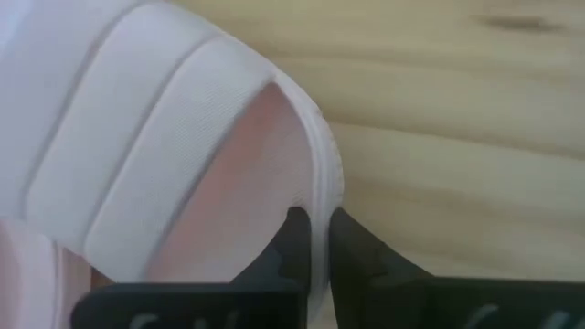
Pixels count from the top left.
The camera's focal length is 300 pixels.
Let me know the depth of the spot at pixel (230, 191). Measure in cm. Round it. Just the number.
14
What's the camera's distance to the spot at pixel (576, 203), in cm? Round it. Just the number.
13
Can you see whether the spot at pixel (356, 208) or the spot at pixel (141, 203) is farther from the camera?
spot at pixel (356, 208)
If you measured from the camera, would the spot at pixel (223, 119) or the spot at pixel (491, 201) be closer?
spot at pixel (223, 119)
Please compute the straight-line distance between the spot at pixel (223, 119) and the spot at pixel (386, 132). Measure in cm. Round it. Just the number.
8
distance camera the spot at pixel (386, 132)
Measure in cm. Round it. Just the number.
14
